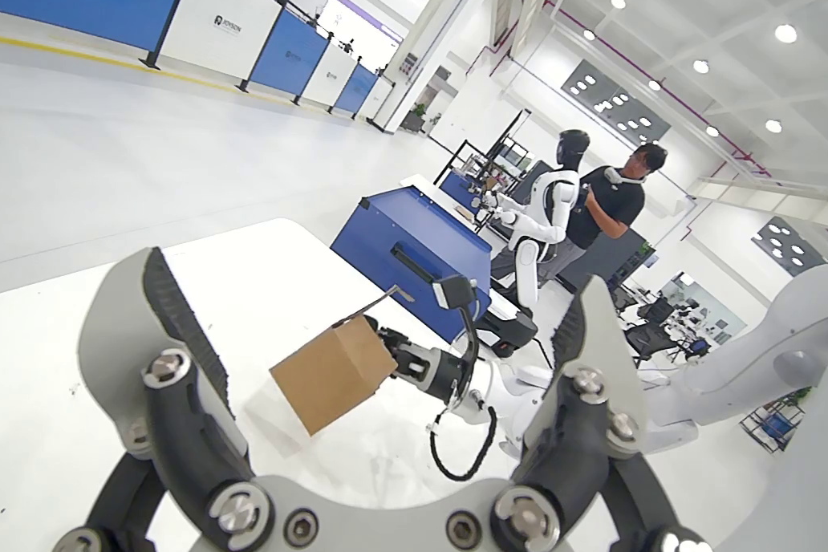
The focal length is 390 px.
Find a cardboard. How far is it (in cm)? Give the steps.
Location: (346, 363)
Edges: (313, 339), (357, 404)
Apparent span = sqrt((357 - 313)**2 + (404 - 339)**2) = 78 px
Real span ~ 8.5 cm
Distance = focal length * real span / apparent span = 390 * 8.5 / 78 = 42.5 cm
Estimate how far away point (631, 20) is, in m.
5.164
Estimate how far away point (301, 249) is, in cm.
83.8
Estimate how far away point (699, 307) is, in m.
5.792
